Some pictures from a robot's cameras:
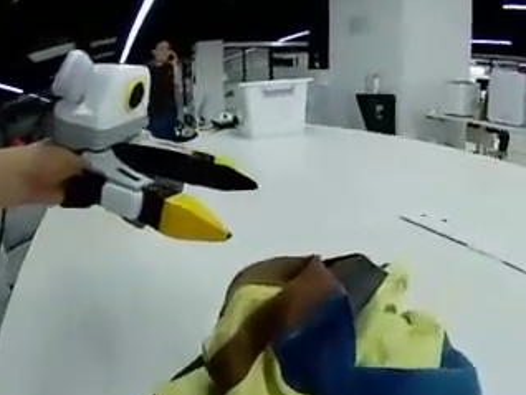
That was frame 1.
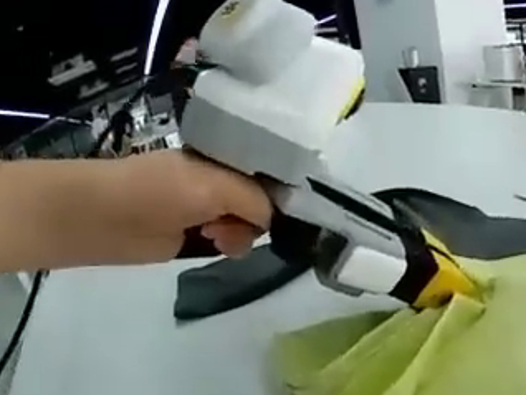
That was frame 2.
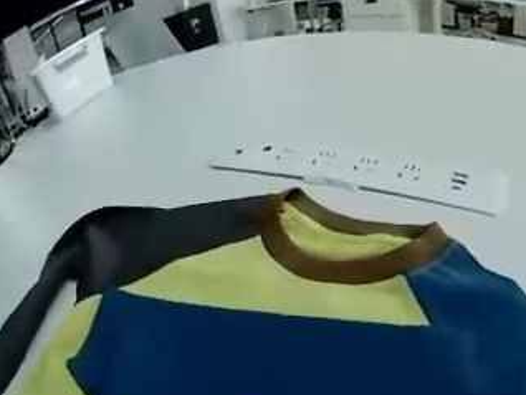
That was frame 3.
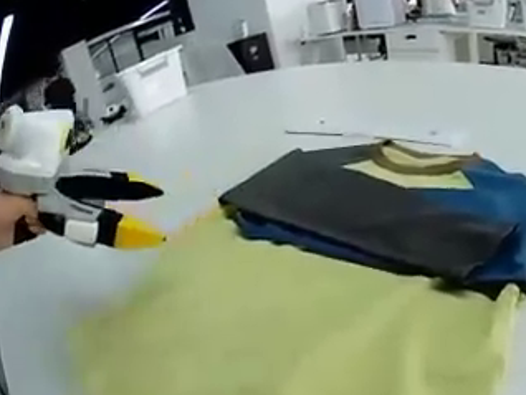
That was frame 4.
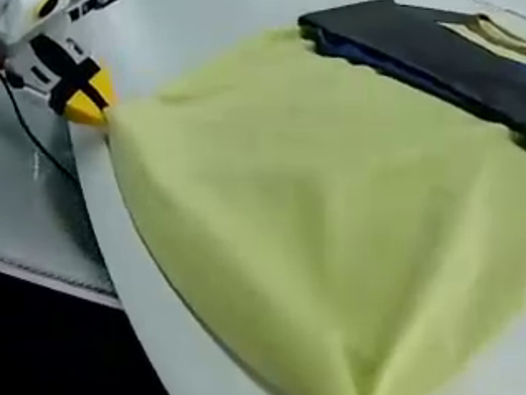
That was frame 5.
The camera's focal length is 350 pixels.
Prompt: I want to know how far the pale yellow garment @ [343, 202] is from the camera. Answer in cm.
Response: 17

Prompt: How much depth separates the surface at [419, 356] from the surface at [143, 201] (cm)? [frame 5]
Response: 11

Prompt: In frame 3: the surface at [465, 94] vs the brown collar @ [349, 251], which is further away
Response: surface at [465, 94]

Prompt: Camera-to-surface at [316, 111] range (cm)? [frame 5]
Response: 23

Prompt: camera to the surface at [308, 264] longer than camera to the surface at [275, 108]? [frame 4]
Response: no

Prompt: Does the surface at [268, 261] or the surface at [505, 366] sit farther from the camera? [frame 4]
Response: surface at [268, 261]

